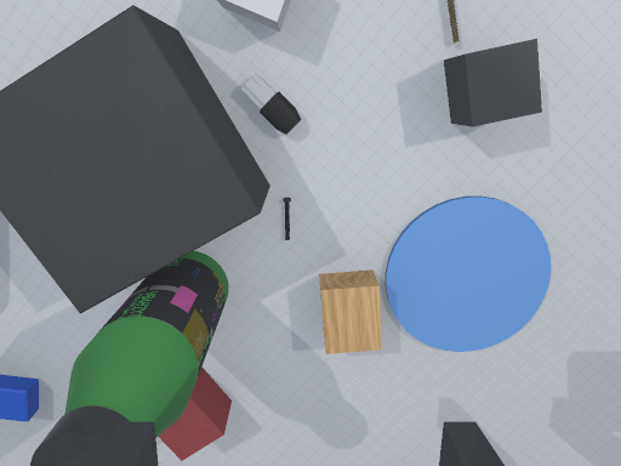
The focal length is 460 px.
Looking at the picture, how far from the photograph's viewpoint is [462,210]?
275 millimetres

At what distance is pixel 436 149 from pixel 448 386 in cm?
15.9

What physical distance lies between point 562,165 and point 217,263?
214 mm

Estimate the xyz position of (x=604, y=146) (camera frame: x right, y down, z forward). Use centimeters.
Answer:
(17.1, -5.1, 27.0)

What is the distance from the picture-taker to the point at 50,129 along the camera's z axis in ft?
0.632

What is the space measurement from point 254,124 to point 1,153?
0.401 feet

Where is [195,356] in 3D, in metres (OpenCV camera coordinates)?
(-0.050, 0.054, 0.202)

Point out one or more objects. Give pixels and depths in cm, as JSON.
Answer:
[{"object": "bottle", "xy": [140, 361], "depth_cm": 17.4}, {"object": "cube", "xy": [494, 84], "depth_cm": 22.6}, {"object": "bolt", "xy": [286, 217], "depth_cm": 27.5}, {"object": "plug", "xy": [272, 104], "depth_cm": 24.8}, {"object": "coaster", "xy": [467, 273], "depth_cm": 28.6}, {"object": "block", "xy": [351, 312], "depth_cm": 26.8}]

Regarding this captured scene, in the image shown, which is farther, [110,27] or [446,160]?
[446,160]

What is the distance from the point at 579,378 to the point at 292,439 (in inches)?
7.85

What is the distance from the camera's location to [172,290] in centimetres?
22.5

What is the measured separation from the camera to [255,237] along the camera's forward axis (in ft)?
0.922

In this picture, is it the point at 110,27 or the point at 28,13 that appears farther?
the point at 28,13

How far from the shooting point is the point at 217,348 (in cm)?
30.2

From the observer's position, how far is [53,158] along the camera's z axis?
196 millimetres

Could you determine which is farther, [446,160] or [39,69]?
[446,160]

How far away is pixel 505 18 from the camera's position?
250 mm

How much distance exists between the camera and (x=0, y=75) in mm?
253
